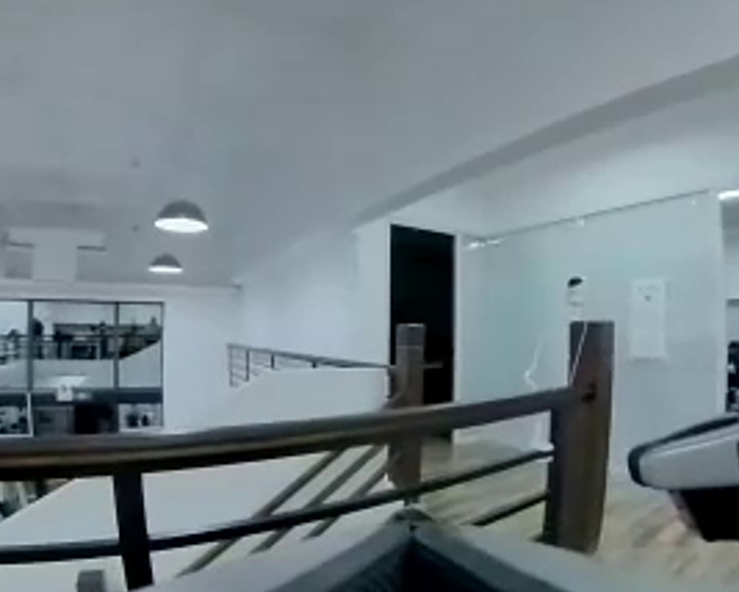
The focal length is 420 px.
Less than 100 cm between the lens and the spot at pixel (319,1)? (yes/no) no
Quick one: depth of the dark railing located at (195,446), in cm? 79.2 cm
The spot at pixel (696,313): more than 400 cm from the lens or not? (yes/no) no
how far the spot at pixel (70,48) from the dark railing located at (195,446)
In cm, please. 371.6 cm
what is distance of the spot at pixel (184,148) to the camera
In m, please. 4.483 m
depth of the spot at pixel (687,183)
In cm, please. 279.8 cm
